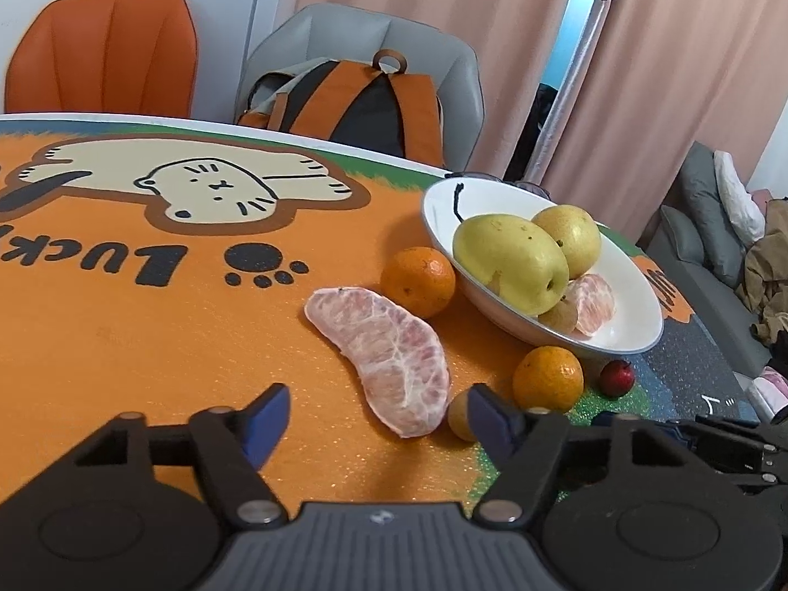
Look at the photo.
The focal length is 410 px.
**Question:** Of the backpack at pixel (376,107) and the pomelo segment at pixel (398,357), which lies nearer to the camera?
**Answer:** The pomelo segment sits closer.

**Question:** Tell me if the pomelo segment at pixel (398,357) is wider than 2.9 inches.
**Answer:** no

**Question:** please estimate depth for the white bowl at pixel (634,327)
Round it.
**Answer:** The camera is 10 inches from the white bowl at pixel (634,327).

